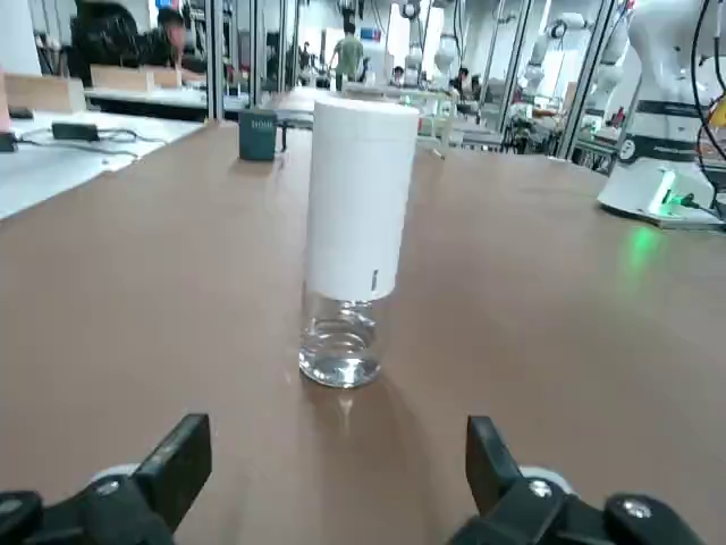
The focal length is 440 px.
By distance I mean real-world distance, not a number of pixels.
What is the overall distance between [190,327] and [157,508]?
255 mm

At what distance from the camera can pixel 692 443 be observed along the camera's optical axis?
11.31 inches

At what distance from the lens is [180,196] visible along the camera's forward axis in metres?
0.654

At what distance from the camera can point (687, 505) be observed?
0.790ft

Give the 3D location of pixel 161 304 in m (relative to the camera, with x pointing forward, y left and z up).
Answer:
(0.374, 0.173, -0.022)

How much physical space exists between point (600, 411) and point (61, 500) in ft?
1.067

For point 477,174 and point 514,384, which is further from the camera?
point 477,174

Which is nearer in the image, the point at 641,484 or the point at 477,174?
the point at 641,484

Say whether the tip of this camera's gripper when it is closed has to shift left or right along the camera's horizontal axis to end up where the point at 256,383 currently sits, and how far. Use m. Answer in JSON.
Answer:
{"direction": "left", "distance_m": 0.065}

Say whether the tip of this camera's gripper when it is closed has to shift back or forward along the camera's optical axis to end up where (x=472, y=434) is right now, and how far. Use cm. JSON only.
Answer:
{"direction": "back", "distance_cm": 2.7}

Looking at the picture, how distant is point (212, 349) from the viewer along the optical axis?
325 mm

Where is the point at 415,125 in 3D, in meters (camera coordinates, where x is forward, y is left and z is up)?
(0.242, -0.028, 0.085)

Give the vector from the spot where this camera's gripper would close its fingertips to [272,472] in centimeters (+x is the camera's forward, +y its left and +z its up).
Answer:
(7.6, 4.1, -5.2)

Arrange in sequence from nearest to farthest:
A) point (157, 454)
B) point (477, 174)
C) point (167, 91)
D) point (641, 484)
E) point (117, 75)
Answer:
point (157, 454)
point (641, 484)
point (477, 174)
point (117, 75)
point (167, 91)

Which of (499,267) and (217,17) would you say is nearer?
(499,267)

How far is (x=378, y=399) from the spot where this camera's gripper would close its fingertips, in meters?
0.144

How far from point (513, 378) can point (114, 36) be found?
2709 millimetres

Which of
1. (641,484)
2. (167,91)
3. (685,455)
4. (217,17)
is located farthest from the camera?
(167,91)

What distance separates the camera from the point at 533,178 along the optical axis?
1.112 metres

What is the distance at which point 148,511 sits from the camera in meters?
0.084

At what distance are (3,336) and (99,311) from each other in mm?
62

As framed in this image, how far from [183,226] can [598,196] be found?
0.813 metres

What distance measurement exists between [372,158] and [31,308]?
0.304 meters

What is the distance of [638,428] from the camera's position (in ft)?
0.966

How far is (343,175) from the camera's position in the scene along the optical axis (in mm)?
242

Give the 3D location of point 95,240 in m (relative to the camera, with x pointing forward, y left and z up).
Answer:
(0.479, 0.295, 0.042)

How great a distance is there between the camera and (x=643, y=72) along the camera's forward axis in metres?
0.803
